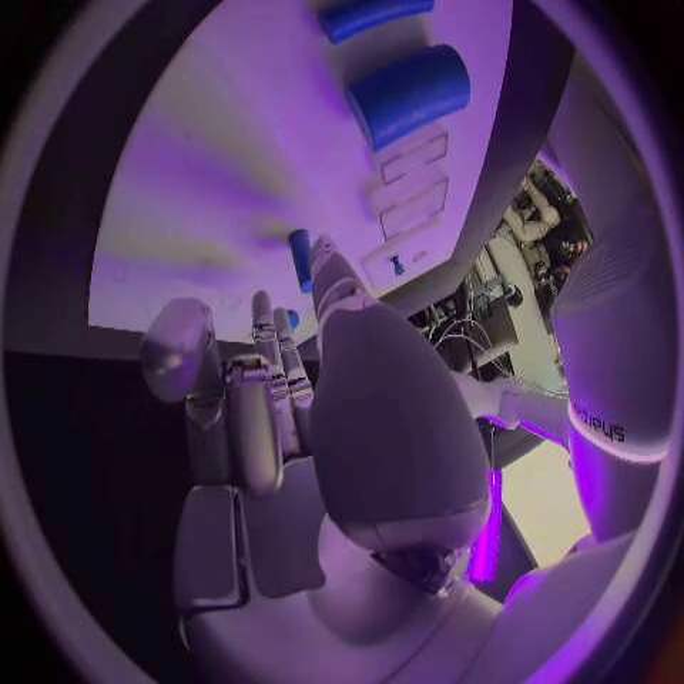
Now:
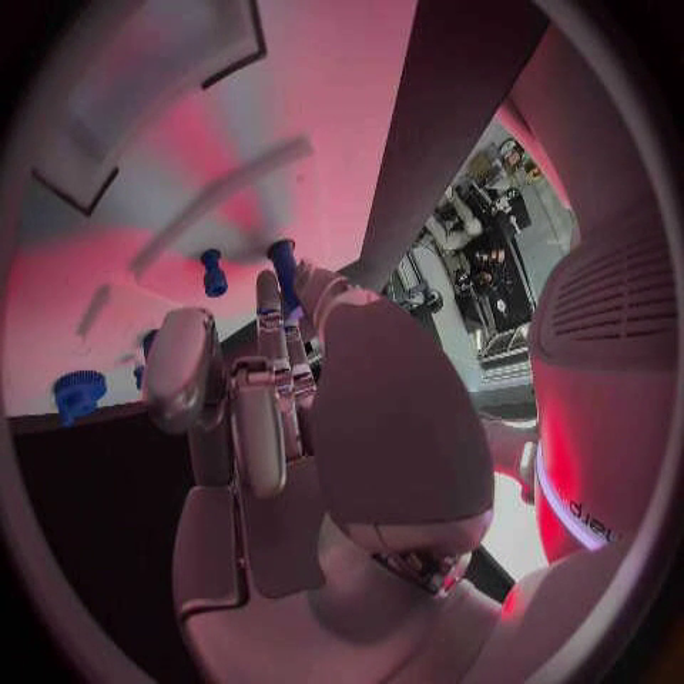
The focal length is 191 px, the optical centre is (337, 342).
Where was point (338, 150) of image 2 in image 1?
[449, 214]
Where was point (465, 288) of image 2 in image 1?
[544, 282]
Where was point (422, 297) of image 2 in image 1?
[500, 290]
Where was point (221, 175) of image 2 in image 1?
[411, 228]
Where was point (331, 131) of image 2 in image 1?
[447, 209]
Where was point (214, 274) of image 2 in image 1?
[399, 265]
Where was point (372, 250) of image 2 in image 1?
[458, 252]
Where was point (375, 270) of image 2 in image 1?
[459, 264]
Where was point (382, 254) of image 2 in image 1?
[464, 254]
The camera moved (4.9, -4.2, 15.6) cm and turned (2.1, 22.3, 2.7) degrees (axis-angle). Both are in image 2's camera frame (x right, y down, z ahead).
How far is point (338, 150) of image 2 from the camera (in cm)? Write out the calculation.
In image 1: (449, 214)
Lens distortion: too large to triangulate
Depth by eye ≈ 8.5 cm
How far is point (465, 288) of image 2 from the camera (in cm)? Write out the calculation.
In image 1: (544, 282)
Lens distortion: too large to triangulate
Depth by eye ≈ 239.7 cm
